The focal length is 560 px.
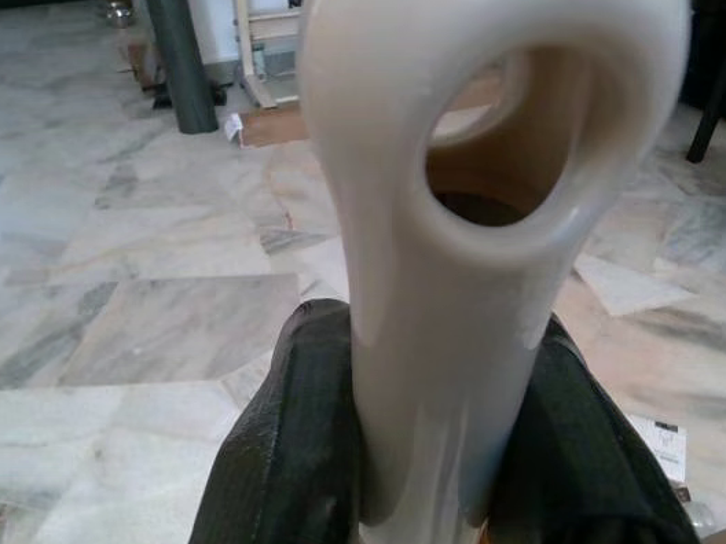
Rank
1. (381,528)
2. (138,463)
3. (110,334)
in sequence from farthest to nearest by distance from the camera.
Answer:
(110,334) → (138,463) → (381,528)

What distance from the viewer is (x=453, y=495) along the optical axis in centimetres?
6.9

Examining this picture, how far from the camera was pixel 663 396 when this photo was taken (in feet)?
3.215

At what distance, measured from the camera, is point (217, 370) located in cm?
104.5

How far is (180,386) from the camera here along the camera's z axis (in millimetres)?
1018

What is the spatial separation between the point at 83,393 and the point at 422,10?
1.110 meters

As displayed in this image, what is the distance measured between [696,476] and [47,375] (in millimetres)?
1136

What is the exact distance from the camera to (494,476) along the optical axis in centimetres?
7.1

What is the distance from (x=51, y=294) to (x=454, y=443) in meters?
1.355

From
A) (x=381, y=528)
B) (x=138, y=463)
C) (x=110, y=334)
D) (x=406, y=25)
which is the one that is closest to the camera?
(x=406, y=25)

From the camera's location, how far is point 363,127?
0.059 m

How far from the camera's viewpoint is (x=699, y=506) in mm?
811

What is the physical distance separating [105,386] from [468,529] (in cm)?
107.7

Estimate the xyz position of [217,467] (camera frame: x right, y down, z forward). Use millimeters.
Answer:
(-17, 23, 66)

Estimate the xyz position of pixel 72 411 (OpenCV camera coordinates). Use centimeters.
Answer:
(-50.7, 24.4, 98.0)

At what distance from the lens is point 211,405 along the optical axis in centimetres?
98.2

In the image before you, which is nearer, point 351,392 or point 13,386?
point 351,392

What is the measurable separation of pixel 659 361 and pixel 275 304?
0.767 m

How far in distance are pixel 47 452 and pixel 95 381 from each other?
15.1cm

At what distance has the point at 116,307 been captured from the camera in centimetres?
119.2

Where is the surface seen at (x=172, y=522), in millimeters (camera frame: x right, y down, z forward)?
(-281, 371, 821)

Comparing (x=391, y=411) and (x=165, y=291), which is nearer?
(x=391, y=411)

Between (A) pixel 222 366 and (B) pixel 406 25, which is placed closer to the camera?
(B) pixel 406 25
